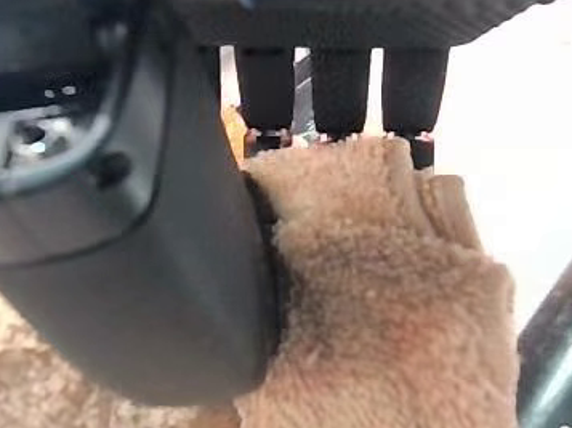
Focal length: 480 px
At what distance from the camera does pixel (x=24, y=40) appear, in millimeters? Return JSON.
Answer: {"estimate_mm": 63}
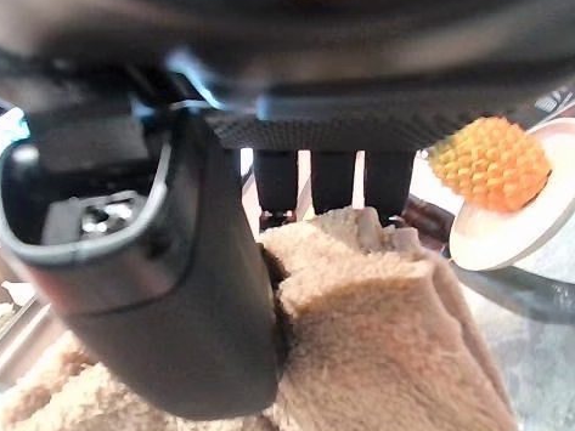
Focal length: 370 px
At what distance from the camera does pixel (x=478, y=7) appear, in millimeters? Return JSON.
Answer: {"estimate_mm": 49}
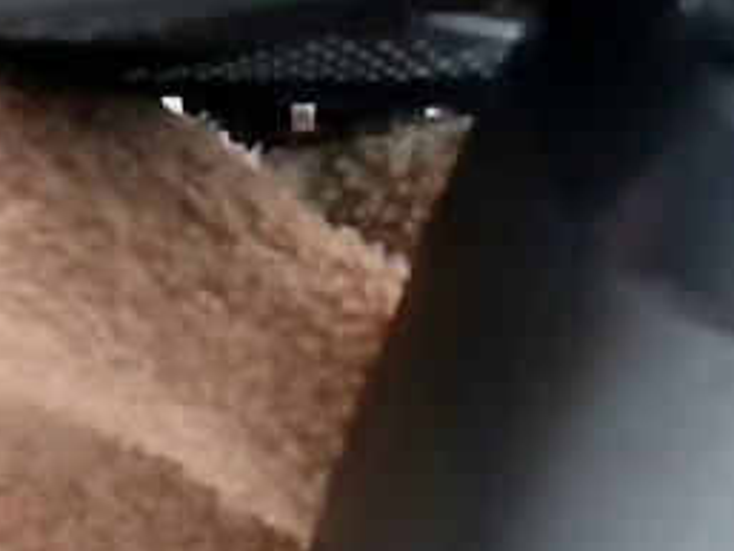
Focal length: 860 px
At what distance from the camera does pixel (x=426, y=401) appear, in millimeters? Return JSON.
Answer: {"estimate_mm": 66}
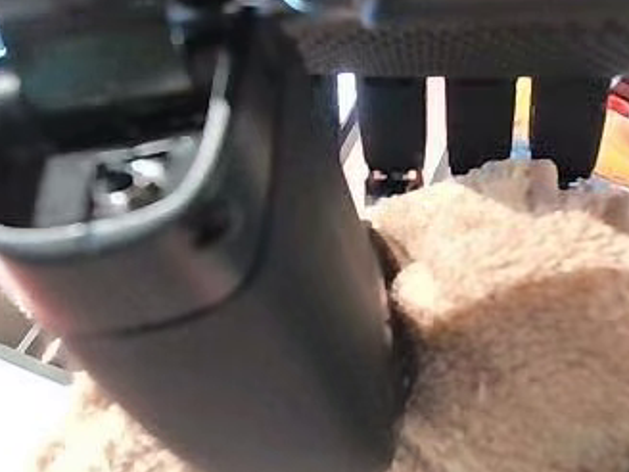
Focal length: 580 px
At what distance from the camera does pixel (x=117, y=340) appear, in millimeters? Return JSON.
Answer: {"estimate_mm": 69}
